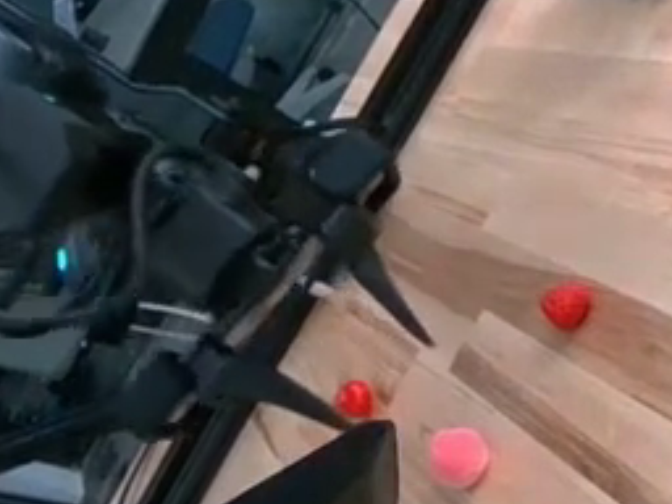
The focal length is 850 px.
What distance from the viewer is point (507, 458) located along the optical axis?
435mm

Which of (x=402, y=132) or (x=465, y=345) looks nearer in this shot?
(x=465, y=345)

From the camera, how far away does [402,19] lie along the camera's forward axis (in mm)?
807

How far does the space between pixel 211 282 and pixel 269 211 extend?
4.8cm

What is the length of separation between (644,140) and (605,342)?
12.4 centimetres

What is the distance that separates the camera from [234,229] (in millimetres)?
421

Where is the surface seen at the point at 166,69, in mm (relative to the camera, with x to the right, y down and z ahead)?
(-195, -219, 1132)

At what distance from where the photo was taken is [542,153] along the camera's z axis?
1.776 feet

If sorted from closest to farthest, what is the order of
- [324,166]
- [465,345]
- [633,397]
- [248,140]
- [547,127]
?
[633,397] < [248,140] < [324,166] < [465,345] < [547,127]

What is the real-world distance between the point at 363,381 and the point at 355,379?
1.2 cm

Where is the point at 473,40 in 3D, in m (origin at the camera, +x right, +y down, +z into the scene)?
(0.112, -0.171, 0.696)

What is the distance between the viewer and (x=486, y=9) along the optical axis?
0.705m

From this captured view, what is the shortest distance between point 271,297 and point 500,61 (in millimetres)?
301

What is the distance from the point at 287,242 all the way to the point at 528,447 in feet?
0.527

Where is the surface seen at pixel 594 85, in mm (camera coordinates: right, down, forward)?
(162, -107, 526)

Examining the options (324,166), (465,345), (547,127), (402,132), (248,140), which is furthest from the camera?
(402,132)

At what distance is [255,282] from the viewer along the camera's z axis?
17.19 inches

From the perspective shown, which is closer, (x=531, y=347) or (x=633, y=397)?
(x=633, y=397)

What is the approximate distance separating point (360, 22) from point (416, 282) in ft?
10.606

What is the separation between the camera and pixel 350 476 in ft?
0.290

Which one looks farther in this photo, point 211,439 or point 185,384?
point 211,439

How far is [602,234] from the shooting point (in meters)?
0.453

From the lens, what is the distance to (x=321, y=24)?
3.686 metres
